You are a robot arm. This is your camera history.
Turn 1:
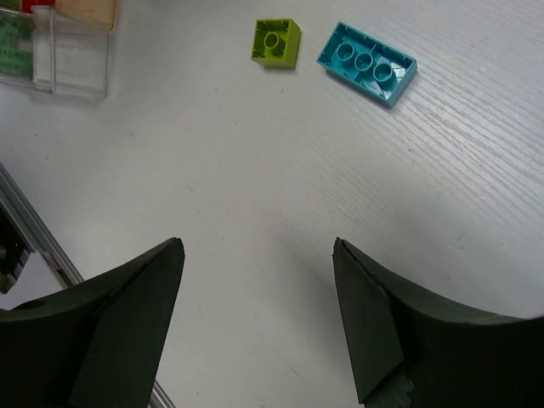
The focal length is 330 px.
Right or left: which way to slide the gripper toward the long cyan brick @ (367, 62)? right
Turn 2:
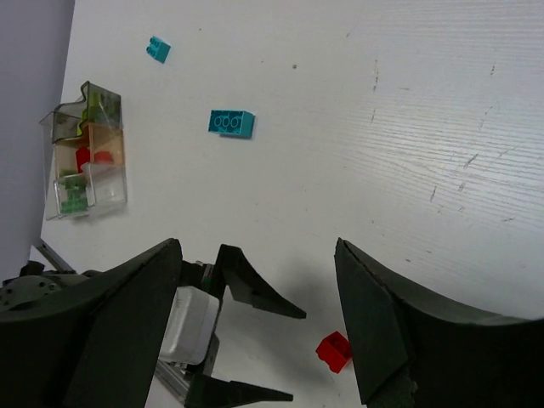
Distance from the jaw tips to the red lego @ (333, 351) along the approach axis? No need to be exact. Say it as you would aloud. twenty-one millimetres
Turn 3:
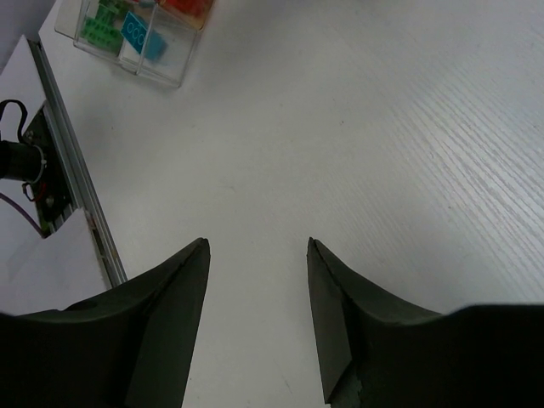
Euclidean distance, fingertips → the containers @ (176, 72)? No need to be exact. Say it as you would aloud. three hundred sixty millimetres
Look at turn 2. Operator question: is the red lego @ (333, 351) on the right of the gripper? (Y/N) Y
